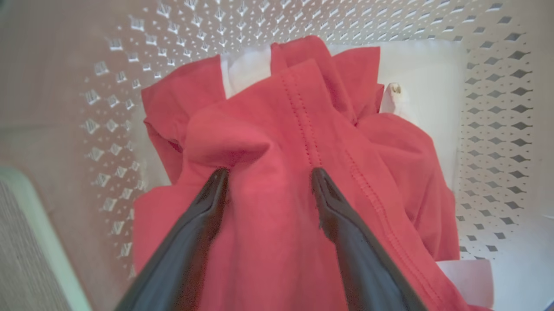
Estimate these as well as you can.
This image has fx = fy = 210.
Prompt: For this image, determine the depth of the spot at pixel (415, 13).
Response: I'd estimate 231 mm.

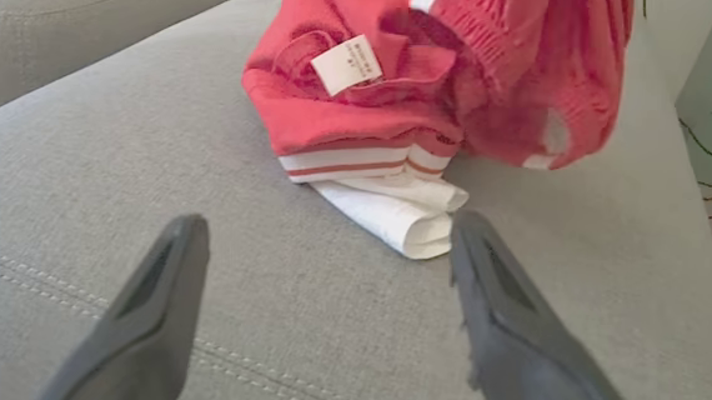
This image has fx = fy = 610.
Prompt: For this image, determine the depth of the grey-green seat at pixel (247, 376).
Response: I'd estimate 288 mm.

